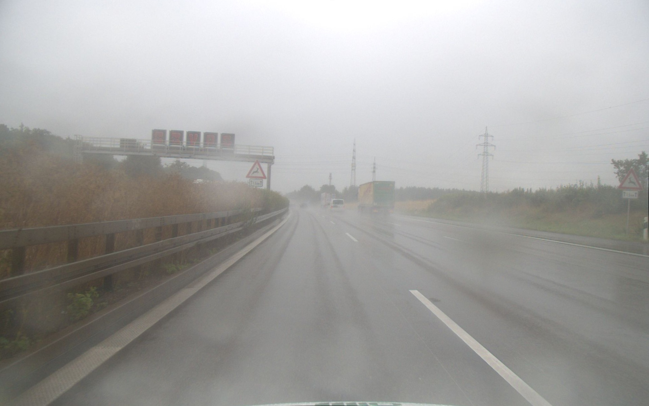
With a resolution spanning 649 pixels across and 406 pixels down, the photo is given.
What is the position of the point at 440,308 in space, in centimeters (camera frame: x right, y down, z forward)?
(157, 146, 774)

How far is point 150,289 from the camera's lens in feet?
27.6

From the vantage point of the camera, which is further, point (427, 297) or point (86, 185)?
point (427, 297)

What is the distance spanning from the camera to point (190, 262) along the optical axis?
1166 centimetres

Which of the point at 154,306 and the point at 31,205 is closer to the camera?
the point at 31,205

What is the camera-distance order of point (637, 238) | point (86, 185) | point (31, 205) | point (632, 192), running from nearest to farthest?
point (31, 205)
point (86, 185)
point (637, 238)
point (632, 192)

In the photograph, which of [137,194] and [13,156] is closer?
[13,156]

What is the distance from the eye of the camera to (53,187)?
6.46 m

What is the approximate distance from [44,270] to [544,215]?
131 ft

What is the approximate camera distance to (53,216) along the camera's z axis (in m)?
7.85

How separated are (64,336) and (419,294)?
5.45 m

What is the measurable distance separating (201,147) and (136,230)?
20.7 meters

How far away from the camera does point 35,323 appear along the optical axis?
5.80 meters

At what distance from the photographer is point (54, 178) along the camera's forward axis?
21.7 feet

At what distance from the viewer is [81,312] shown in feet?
20.3

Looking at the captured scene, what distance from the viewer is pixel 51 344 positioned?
5187mm

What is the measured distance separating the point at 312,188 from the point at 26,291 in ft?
83.7

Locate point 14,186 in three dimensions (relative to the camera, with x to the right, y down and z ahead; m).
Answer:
(-3.91, -0.15, 6.77)

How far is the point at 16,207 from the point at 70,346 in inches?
72.0

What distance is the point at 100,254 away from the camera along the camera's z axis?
867cm

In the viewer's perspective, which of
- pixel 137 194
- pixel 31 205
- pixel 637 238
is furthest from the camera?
pixel 637 238

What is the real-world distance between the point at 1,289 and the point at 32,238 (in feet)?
3.94

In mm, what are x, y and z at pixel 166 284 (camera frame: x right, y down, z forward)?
(-2772, 1367, 9280)
